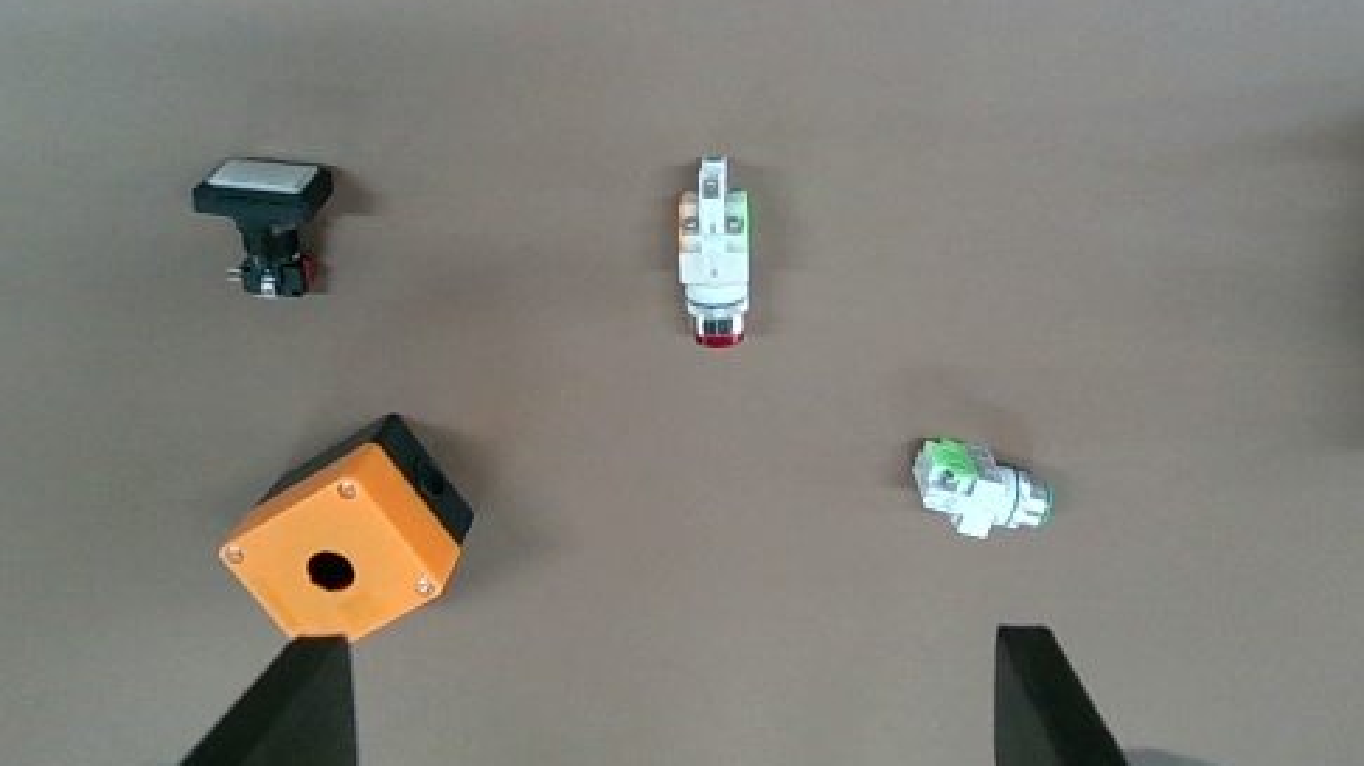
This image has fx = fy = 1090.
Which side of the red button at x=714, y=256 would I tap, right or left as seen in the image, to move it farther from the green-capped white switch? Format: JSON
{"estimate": "right"}
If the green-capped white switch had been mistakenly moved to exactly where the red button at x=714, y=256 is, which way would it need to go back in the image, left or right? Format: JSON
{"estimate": "right"}
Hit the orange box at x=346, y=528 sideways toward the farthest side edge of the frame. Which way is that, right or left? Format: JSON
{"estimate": "right"}
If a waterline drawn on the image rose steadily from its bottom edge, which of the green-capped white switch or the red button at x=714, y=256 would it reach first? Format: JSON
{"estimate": "the green-capped white switch"}
